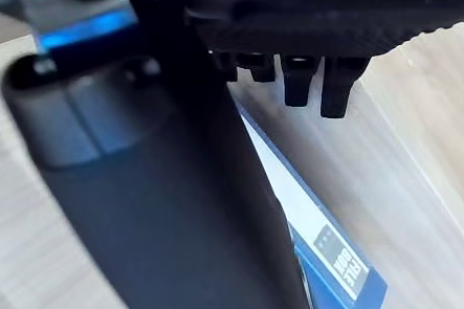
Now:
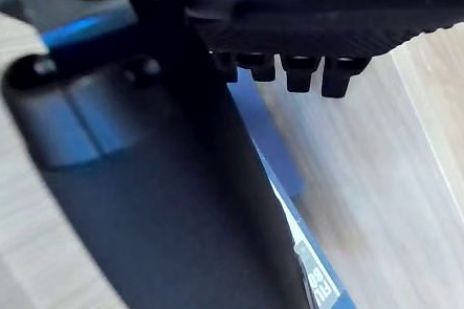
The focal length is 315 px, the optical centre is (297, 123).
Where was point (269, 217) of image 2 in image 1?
on the gripper
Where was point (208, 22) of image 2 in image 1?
on the gripper
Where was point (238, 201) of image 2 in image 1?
on the gripper
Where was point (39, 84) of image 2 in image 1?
on the gripper
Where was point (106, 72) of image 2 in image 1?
on the gripper
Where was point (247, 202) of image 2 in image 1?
on the gripper
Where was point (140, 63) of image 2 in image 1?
on the gripper
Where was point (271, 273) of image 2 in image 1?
on the gripper
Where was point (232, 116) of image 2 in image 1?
on the gripper
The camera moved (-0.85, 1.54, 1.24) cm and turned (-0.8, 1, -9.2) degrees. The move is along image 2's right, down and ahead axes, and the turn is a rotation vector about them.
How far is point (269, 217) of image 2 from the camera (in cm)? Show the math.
Same point in image 1: it moves with the camera, so can't triangulate
Estimated depth ≈ 6.7 cm
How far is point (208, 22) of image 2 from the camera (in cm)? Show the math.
Same point in image 1: it moves with the camera, so can't triangulate
Estimated depth ≈ 6.5 cm
